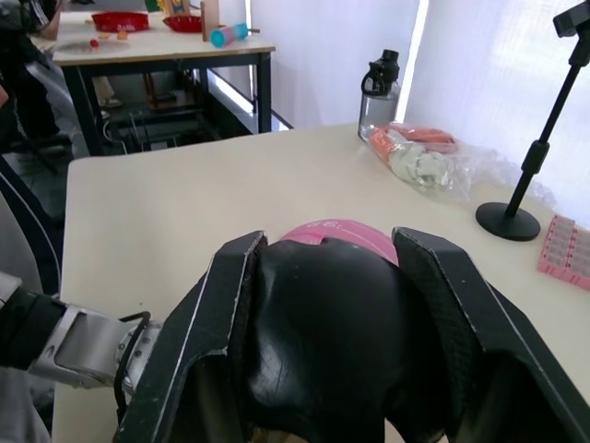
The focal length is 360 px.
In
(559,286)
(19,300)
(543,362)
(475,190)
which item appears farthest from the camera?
(475,190)

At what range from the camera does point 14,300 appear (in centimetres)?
29.0

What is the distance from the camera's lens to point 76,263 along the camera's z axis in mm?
501

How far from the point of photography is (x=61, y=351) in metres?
0.293

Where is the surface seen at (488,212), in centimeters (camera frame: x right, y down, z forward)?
(34.2, -1.4, 63.8)

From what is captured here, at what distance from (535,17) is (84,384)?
920 mm

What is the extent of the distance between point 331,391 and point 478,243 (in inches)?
23.64

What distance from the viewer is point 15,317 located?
28.6 centimetres

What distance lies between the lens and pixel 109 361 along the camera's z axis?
0.999 ft

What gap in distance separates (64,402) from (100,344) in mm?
97

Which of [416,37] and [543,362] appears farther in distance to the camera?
[416,37]

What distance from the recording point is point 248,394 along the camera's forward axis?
63 millimetres

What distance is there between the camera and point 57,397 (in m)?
0.351

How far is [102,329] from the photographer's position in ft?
1.043

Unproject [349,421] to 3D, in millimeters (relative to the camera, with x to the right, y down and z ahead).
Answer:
(9, 32, 58)

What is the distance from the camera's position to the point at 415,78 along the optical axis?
0.997 meters

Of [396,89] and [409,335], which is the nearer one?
[409,335]

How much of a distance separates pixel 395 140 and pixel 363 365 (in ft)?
2.419

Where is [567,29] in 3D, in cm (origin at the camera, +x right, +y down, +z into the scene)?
(37.0, -25.9, 48.6)

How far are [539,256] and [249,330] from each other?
63.9 centimetres

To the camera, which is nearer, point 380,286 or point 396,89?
point 380,286

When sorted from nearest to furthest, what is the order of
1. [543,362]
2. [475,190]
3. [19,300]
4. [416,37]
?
[543,362] → [19,300] → [475,190] → [416,37]

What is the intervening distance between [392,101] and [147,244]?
606 mm
